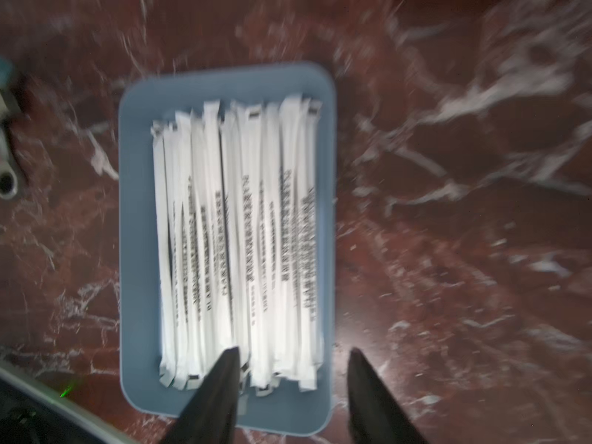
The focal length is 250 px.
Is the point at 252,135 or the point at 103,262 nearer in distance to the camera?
the point at 252,135

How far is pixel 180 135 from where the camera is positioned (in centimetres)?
23.1

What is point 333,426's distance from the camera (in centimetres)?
23.1

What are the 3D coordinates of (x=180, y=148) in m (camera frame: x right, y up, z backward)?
(-0.110, 0.065, -0.232)

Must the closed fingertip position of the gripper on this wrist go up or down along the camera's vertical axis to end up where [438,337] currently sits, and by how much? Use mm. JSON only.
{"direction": "down", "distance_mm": 43}

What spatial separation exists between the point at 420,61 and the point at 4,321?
1.647 feet

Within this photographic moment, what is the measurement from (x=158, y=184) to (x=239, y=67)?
0.130m

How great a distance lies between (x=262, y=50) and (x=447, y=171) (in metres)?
0.195

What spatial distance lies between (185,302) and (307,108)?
0.201 meters

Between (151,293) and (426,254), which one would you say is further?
(151,293)

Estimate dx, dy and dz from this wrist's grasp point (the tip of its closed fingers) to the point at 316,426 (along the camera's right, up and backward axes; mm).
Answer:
(17, -99, -100)

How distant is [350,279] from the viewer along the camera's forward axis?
22.6cm

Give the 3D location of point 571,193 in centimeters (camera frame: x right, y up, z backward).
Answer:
(21.9, 2.1, -20.2)

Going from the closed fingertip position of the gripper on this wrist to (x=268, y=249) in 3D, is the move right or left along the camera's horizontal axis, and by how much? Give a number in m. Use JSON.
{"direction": "left", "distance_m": 0.024}

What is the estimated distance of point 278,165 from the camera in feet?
0.738

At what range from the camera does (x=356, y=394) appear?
3.18 inches

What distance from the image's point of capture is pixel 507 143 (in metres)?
0.207

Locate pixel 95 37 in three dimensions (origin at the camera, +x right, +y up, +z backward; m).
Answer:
(-0.212, 0.182, -0.255)

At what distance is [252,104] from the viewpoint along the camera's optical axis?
228mm

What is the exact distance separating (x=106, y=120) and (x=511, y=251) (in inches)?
15.65

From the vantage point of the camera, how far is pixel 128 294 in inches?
9.29

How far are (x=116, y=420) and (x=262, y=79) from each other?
0.350 metres

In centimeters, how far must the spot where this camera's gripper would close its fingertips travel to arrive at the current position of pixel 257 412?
15.6

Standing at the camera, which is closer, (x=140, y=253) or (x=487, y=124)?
(x=487, y=124)

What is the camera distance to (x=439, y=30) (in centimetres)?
21.2
